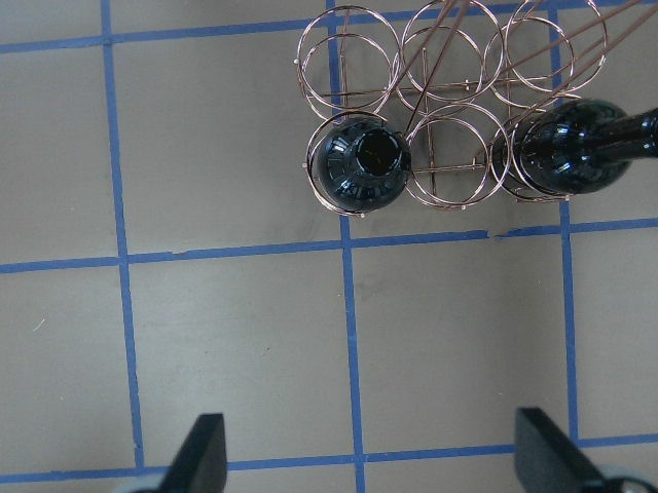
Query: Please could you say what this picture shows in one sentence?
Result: The picture shows a gripper's view of a copper-coloured wire rack holding two dark bottles on a grey surface with blue grid lines.
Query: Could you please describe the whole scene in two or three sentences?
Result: A copper-coloured wire rack made of round rings stands on a grey surface marked with a grid of blue lines. Two dark, glossy bottles are in the rack, one near its left side and one on the right. Two dark gripper fingers are visible at the bottom edge of the view.
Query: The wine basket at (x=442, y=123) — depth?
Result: 51cm
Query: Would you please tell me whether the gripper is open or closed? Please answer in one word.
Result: Open
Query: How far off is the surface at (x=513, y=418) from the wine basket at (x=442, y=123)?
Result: 33cm
